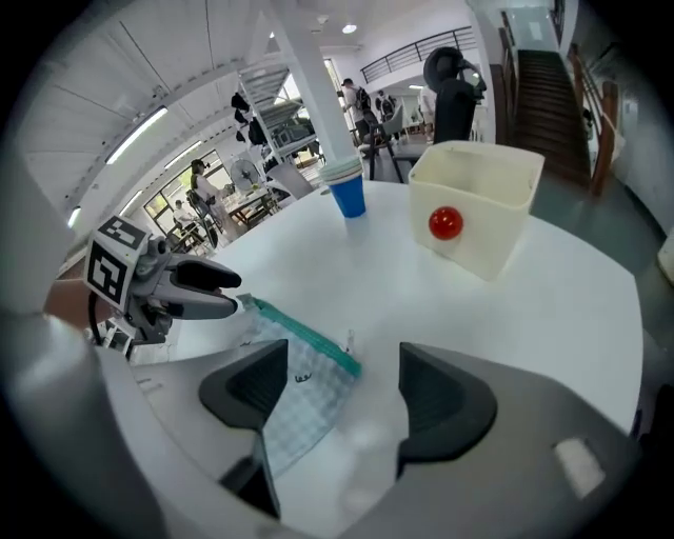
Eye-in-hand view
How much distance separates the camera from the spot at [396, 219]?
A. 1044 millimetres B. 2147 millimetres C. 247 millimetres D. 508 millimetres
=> C.
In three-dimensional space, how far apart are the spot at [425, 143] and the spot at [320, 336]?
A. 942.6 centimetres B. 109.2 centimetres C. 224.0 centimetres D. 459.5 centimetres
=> D.
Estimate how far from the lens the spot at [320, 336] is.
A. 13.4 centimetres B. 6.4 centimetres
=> A.
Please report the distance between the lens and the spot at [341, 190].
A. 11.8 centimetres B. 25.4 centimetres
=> B.
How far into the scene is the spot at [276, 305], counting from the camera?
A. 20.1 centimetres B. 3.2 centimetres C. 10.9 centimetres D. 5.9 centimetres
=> A.
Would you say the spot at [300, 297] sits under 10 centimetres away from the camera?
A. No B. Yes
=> A.
